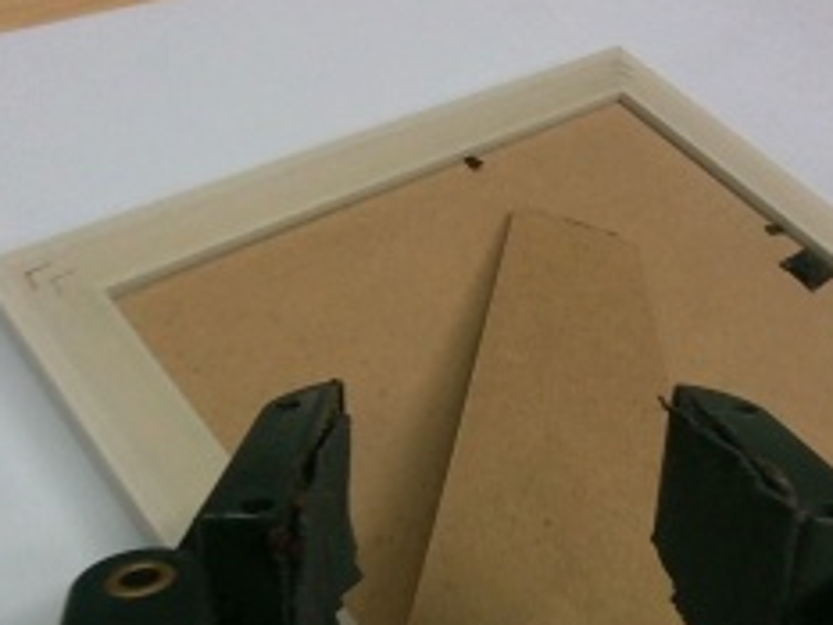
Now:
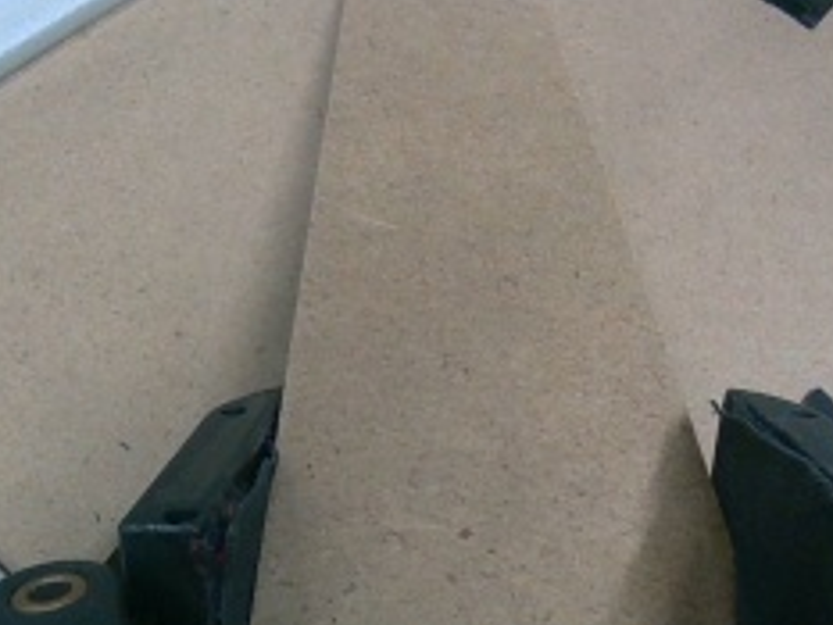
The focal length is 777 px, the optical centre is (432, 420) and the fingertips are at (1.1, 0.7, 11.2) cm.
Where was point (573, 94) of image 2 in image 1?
[648, 300]
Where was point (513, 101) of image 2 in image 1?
[608, 299]
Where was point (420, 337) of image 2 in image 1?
[534, 422]
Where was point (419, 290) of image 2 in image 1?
[537, 398]
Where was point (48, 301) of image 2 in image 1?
[306, 357]
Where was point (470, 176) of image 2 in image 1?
[575, 339]
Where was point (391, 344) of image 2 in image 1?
[517, 423]
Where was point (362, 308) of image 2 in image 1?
[503, 403]
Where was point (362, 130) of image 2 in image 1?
[514, 303]
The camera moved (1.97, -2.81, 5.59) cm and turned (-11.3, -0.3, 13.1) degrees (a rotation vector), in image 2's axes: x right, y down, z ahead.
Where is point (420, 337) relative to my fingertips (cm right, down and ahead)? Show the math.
In image 1: (534, 422)
Lens distortion: small
Corrected for the turn = (534, 422) rotated by (11.3, 0.3, -13.1) degrees = (520, 244)
Disparity in x = 520 − 420 = 100 px
Pixels from centre = 520 − 432 = 88 px
Depth = (focal length × move right − pixels from centre × move ahead) ÷ disparity = (777 × 1.97 − 88 × 5.59) ÷ 100 = (1530.69 − 491.92) ÷ 100 = 1038.77 ÷ 100 = 10.4 cm
Right of the camera = (x − centre x) × depth ÷ focal length = (420 − 432) × 10.4 ÷ 777 = -0.2 cm
Down from the camera = (y − centre y) × depth ÷ focal length = (337 − 420) × 10.4 ÷ 777 = -1.1 cm
From the fingertips = (right, down, depth) − fingertips = (-0.2, -1.1, 10.4) − (1.1, 0.7, 11.2) = (-1.3, -1.8, -0.8) cm
If I closed now, would that point be between the fingertips? no
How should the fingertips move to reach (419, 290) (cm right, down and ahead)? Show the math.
In image 1: (537, 398)
Lens distortion: small
Corrected for the turn = (537, 398) rotated by (11.3, 0.3, -13.1) degrees = (518, 218)
Disparity in x = 518 − 419 = 99 px
Pixels from centre = 518 − 432 = 86 px
Depth = (focal length × move right − pixels from centre × move ahead) ÷ disparity = (777 × 1.97 − 86 × 5.59) ÷ 99 = (1530.69 − 480.74) ÷ 99 = 1049.95 ÷ 99 = 10.6 cm
Right of the camera = (x − centre x) × depth ÷ focal length = (419 − 432) × 10.6 ÷ 777 = -0.2 cm
Down from the camera = (y − centre y) × depth ÷ focal length = (290 − 420) × 10.6 ÷ 777 = -1.8 cm
From the fingertips = (right, down, depth) − fingertips = (-0.2, -1.8, 10.6) − (1.1, 0.7, 11.2) = (-1.3, -2.5, -0.6) cm
If I closed now, would that point be between the fingertips? no
